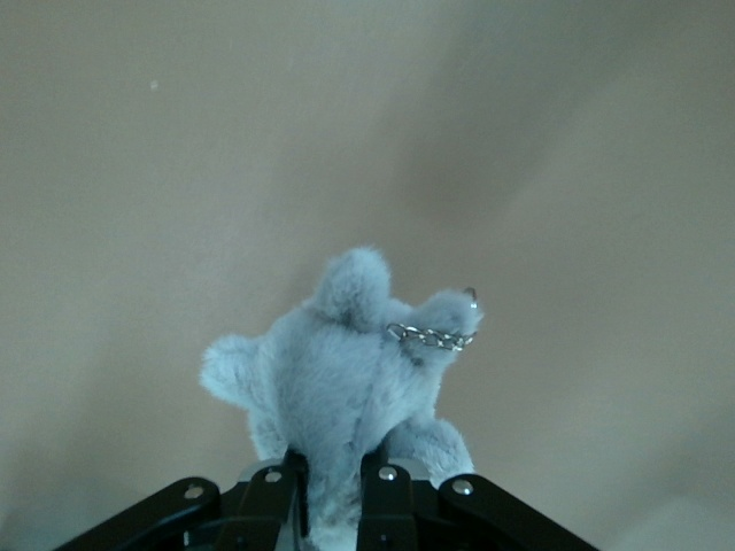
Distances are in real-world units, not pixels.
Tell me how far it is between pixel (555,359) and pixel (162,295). 306 millimetres
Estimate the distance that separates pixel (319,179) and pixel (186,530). 225 millimetres
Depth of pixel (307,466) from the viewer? 127 millimetres
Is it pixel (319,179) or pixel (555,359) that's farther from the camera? pixel (555,359)
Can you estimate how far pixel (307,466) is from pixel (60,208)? 279 millimetres
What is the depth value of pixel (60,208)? 301 millimetres
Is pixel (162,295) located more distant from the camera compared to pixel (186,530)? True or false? true
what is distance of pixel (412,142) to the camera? 279 millimetres
